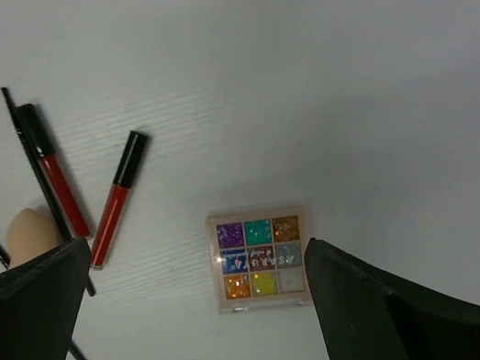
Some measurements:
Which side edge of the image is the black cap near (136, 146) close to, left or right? left
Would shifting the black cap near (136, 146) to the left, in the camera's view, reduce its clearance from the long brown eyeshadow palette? no
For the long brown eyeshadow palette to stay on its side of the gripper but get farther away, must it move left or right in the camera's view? right
